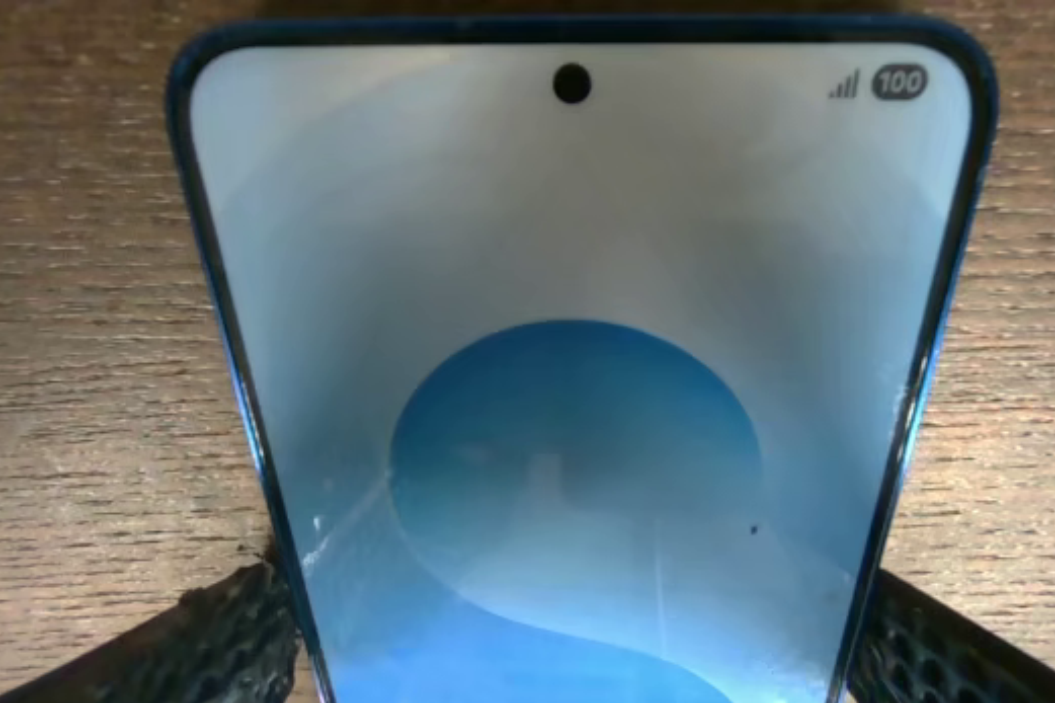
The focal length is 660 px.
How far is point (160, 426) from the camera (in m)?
0.085
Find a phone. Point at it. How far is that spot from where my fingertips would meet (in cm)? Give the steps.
Where the fingertips would meet: at (573, 598), depth ≈ 9.5 cm
Phone: at (582, 233), depth ≈ 6.2 cm
Ahead = object depth − fingertip depth = 6.2 − 9.5 = -3.3 cm
Right of the fingertips ≈ 0.1 cm
Down from the fingertips ≈ -4.6 cm
Straight-line distance = √(ahead² + right² + down²) = √((-3.3)² + 0.1² + (-4.6)²) = 5.7 cm
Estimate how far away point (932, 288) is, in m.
0.065
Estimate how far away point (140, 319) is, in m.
0.078
